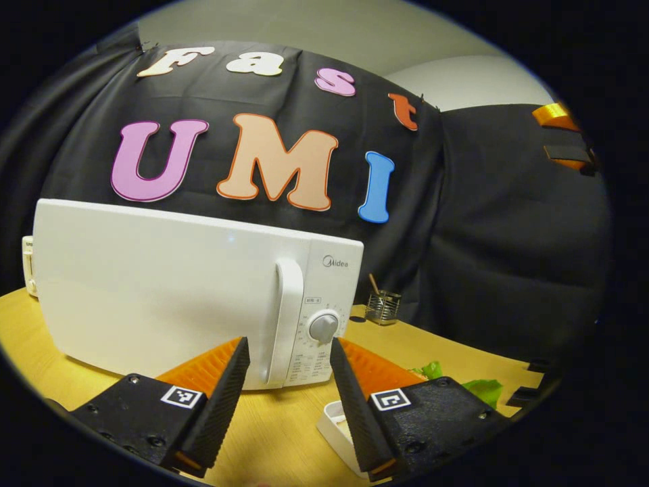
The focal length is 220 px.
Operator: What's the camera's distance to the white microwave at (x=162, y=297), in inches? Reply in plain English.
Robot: From the lens, the white microwave at (x=162, y=297) is about 6.2 inches away.
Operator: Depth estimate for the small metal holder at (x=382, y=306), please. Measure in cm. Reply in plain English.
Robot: The camera is separated from the small metal holder at (x=382, y=306) by 58.6 centimeters.
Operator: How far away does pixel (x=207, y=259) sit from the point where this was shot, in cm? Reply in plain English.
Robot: Measured from the camera, pixel (x=207, y=259) is 17.6 centimeters away.
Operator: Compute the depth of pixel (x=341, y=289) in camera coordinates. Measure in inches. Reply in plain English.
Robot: Pixel (x=341, y=289) lies at roughly 9.9 inches from the camera.
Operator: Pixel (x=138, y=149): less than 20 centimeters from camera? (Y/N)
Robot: N.
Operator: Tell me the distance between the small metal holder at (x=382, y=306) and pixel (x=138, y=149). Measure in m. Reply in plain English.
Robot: The straight-line distance between the small metal holder at (x=382, y=306) and pixel (x=138, y=149) is 0.916 meters.
